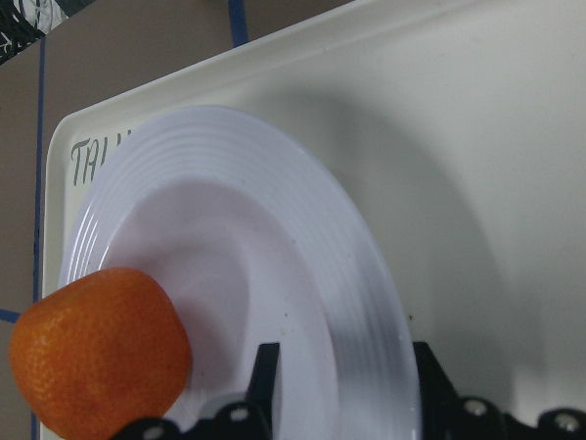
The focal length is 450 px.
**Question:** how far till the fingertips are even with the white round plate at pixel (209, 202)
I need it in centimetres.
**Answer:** 2.2

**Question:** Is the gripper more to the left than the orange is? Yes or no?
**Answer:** no

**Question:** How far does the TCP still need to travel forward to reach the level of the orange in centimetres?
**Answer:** 0.5

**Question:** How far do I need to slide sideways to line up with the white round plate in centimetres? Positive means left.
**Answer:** 5.1

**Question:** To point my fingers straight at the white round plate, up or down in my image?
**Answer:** up

